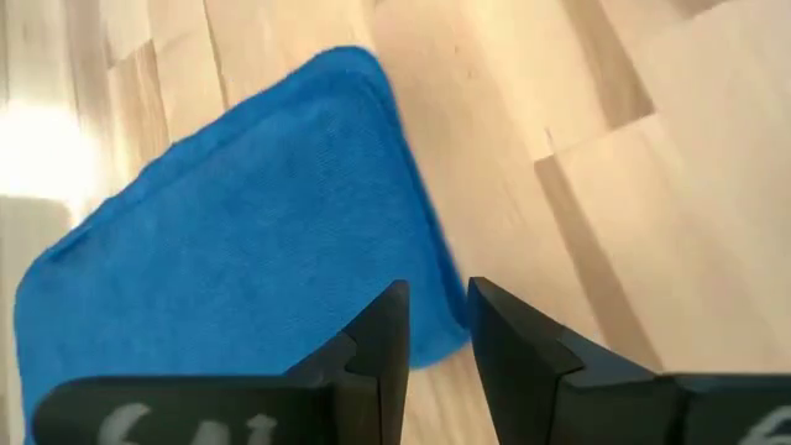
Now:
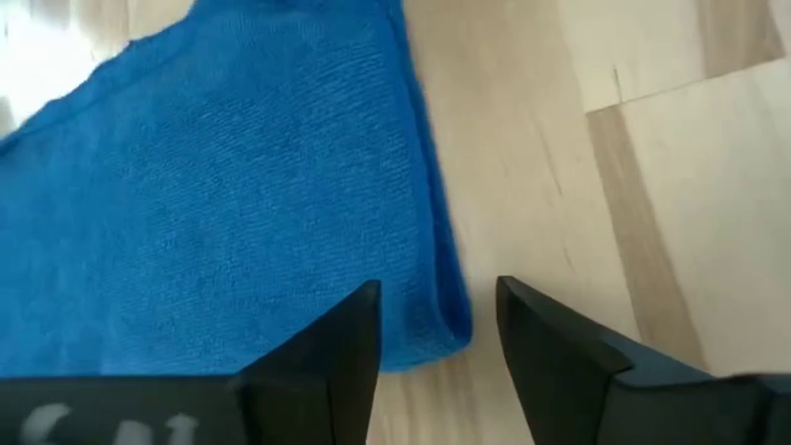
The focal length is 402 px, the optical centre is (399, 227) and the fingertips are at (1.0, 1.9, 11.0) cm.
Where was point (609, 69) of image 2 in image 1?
[543, 129]
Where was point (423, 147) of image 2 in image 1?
[419, 201]
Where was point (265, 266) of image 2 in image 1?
[311, 304]
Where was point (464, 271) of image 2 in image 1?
[462, 285]
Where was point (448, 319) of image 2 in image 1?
[457, 318]
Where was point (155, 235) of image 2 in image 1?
[215, 294]
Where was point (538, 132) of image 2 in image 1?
[501, 180]
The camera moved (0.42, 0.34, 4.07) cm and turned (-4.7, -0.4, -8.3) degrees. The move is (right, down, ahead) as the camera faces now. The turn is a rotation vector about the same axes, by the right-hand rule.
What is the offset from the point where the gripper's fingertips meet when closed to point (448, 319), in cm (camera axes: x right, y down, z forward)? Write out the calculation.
In image 1: (457, 318)
Lens distortion: small, but the shift is too small to rely on once the turn is undone
Depth ≈ 11.9 cm
Right of the camera = (x - centre x) * depth / focal length = (448 - 399) * 11.9 / 402 = 1.5 cm
Down from the camera = (y - centre y) * depth / focal length = (319 - 227) * 11.9 / 402 = 2.7 cm
Offset = (right, down, depth) - fingertips = (1.5, 2.7, 11.9) - (1.0, 1.9, 11.0) = (0.5, 0.8, 0.9) cm
Between the fingers? maybe
